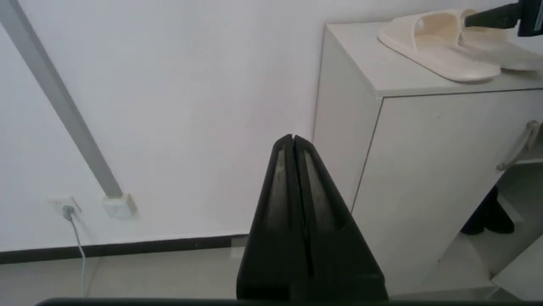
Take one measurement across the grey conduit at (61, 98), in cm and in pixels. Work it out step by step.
Real size ~ 3.5 cm
Endpoints: (51, 105), (69, 94)
Size in pixels = sqrt((69 - 51)**2 + (105 - 94)**2) = 21 px
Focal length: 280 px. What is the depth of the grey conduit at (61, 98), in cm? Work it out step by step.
Depth = focal length * real size / size in pixels = 280 * 3.5 / 21 = 46.7 cm
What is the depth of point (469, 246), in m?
0.691
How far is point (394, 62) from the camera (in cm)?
32.5
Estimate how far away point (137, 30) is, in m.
0.440
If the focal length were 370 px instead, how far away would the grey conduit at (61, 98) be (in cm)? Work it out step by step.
Depth = focal length * real size / size in pixels = 370 * 3.5 / 21 = 61.7 cm
